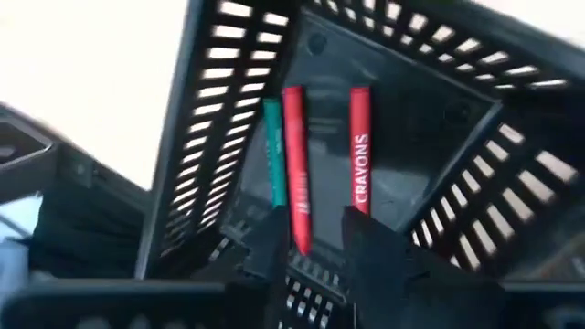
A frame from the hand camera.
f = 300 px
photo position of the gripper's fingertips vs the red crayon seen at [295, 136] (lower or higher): Lower.
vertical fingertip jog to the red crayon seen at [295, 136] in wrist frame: 0.8 in up.
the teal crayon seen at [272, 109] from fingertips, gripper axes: 0.7 in left, 1.3 in up, 1.4 in forward.
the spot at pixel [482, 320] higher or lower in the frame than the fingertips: Lower.
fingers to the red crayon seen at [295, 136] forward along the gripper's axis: 1.3 in.
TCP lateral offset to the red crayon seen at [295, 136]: 0.3 in left.
